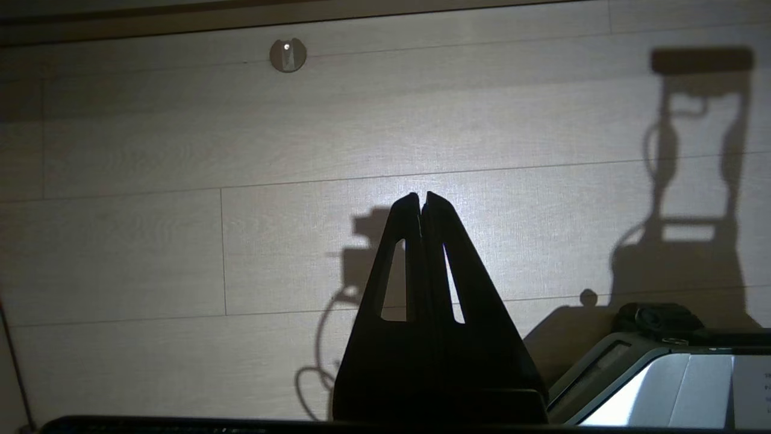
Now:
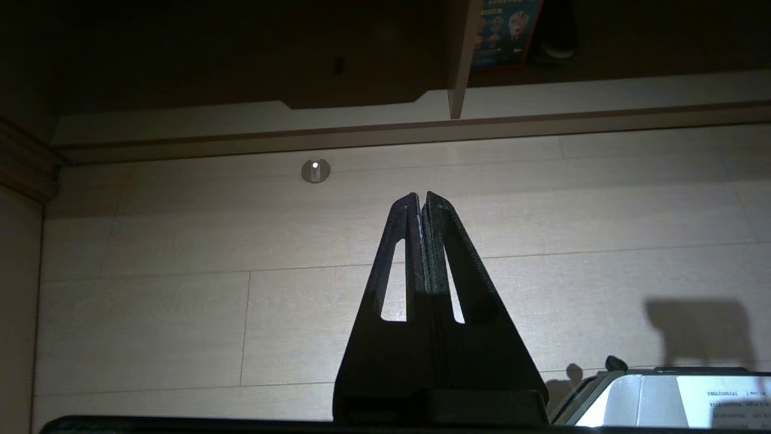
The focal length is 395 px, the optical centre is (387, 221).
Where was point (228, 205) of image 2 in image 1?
[181, 104]
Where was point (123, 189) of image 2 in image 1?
[43, 84]
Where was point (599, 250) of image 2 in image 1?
[638, 158]
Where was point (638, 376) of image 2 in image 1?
[685, 355]
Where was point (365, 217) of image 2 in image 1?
[354, 118]
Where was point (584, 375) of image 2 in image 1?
[599, 301]
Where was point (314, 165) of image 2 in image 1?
[285, 47]
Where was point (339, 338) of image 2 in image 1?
[329, 264]
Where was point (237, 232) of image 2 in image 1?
[197, 141]
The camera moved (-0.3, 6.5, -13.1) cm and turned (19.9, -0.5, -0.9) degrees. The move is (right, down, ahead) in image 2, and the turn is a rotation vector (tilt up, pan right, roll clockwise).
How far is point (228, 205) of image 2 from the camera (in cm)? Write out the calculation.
Match in image 1: (181, 104)
Lens distortion: small
Without the rotation = (181, 104) rotated by (-19.9, 0.5, 0.9) degrees = (194, 242)
Disparity in y = 242 - 205 = 37 px
Pixels from centre = 242 - 221 = 21 px
Depth = (focal length * move down - pixels from centre * move ahead) / disparity = (395 * 6.5 - 21 * (-13.1)) / 37 = (2567.5 - (-275.1)) / 37 = 2842.6 / 37 = 76.8 cm
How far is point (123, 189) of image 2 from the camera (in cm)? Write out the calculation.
Match in image 1: (43, 84)
Lens distortion: small
Without the rotation = (43, 84) rotated by (-19.9, 0.5, 0.9) degrees = (69, 222)
Disparity in x = 69 - 123 = -54 px
Pixels from centre = 69 - 387 = -318 px
Depth = (focal length * move right - pixels from centre * move ahead) / disparity = (395 * (-0.3) - (-318) * (-13.1)) / (-54) = (-118.5 - 4165.8) / (-54) = -4284.3 / (-54) = 79.3 cm
